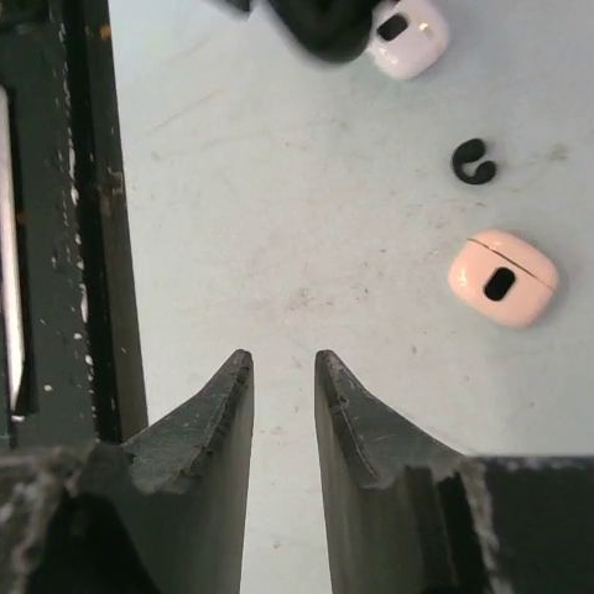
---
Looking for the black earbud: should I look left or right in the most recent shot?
Right

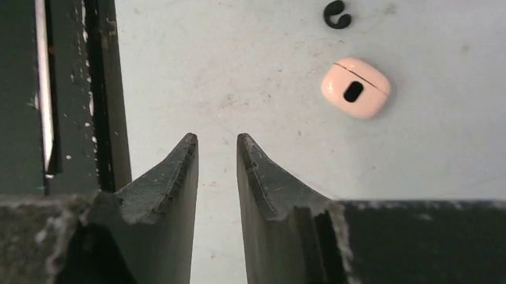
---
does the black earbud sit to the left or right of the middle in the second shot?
Right

